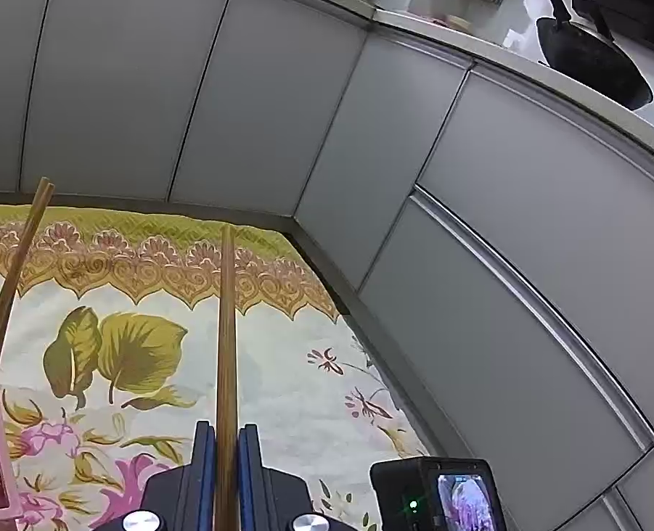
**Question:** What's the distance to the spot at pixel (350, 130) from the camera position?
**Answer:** 1.205 m.

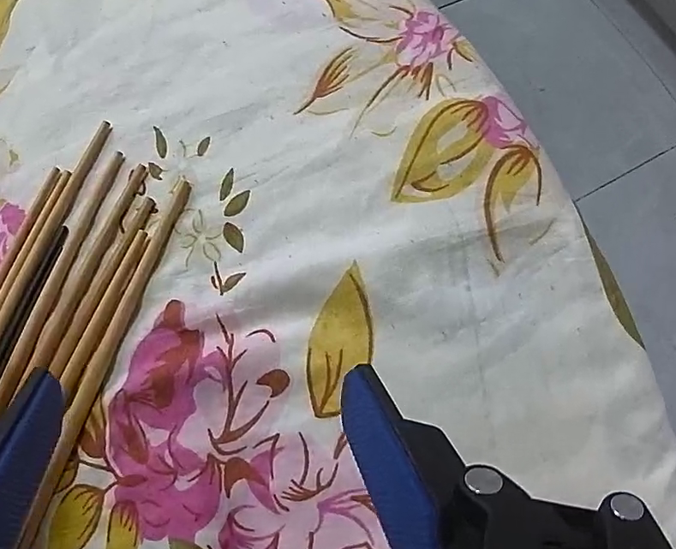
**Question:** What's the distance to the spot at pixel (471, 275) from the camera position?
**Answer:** 0.183 m.

